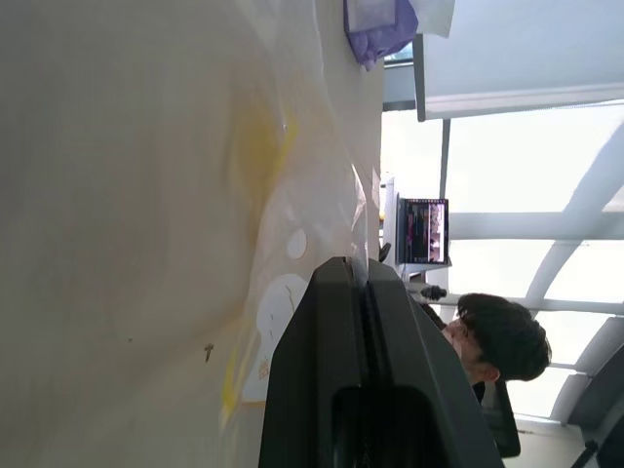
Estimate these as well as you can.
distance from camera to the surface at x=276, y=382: 2.5 inches.
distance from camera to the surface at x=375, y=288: 3.0 inches.
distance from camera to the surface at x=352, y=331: 2.6 inches.
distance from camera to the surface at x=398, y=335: 2.5 inches.
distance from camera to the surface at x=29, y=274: 3.8 inches.
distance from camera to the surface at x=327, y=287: 3.1 inches.
